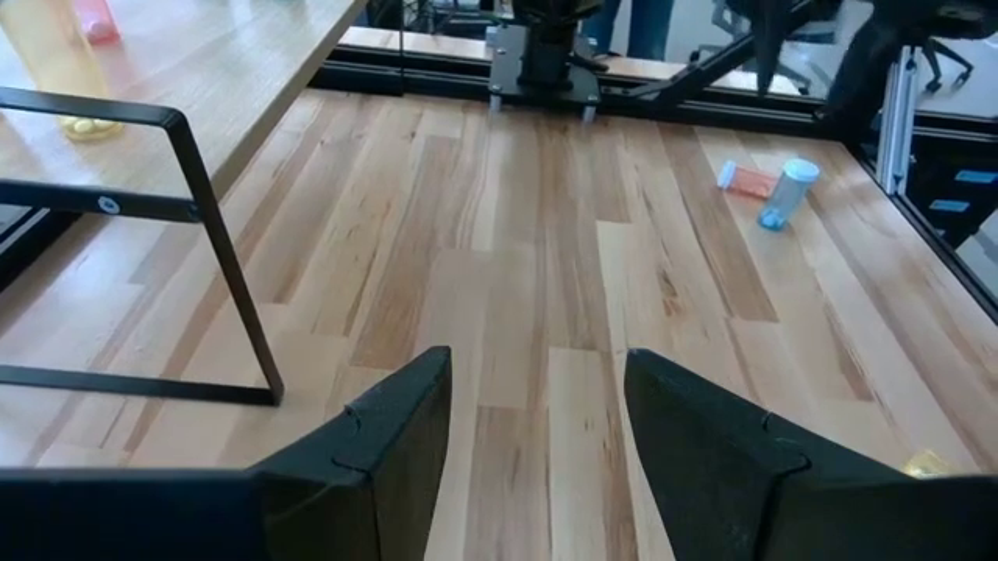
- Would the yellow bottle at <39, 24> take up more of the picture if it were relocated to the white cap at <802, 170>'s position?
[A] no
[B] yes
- A
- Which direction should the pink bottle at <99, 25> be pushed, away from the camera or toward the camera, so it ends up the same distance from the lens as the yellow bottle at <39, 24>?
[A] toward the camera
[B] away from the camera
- A
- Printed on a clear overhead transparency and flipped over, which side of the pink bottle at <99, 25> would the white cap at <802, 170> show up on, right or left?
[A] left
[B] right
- A
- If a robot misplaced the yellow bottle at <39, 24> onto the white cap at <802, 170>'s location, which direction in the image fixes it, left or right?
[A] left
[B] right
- A
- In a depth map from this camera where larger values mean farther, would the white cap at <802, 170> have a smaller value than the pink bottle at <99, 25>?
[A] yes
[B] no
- B
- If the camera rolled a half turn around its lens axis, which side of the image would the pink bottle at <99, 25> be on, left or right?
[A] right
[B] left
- A
